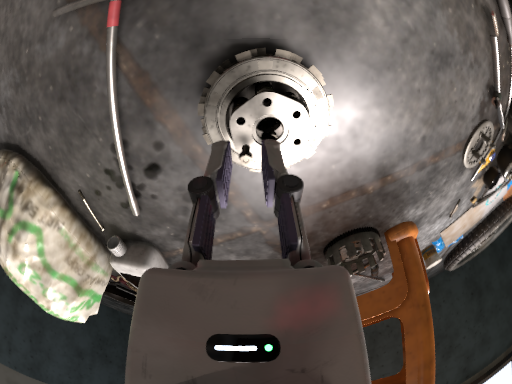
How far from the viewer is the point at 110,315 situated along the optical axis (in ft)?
3.99

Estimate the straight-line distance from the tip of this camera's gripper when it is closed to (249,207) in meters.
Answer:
0.14

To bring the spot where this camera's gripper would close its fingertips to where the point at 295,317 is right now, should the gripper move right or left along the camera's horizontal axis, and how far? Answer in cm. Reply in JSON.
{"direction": "right", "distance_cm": 1.7}

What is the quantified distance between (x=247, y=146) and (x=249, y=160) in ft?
0.05

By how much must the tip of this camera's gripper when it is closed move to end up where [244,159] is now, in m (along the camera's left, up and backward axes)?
(0.001, 0.005, -0.004)

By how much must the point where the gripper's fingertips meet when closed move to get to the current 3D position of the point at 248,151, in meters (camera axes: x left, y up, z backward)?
(-0.001, 0.011, -0.004)

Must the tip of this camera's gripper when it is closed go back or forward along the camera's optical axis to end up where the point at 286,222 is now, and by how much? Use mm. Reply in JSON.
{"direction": "back", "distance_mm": 48}

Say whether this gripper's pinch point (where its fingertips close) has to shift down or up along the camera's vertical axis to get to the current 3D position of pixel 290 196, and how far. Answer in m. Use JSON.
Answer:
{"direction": "down", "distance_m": 0.021}

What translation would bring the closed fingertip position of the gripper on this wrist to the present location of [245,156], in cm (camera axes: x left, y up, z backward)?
(0.1, 0.7, -0.2)

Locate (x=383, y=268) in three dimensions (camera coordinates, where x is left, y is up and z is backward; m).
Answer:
(-0.423, -0.254, -0.519)

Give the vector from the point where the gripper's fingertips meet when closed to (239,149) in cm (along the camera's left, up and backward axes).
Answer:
(0.6, 1.5, -1.7)

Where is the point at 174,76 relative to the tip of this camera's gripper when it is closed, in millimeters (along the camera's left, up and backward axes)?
(67, 86, -10)

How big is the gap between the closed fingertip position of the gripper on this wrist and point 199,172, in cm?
10.8

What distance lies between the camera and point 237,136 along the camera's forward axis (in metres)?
0.14

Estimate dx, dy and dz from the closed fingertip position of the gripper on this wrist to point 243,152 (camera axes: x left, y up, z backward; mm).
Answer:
(2, 10, -4)

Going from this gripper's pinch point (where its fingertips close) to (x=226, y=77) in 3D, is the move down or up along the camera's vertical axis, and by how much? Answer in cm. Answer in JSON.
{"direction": "up", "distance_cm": 6.7}

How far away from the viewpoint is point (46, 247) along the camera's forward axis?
187 millimetres

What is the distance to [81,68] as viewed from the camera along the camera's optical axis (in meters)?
0.12
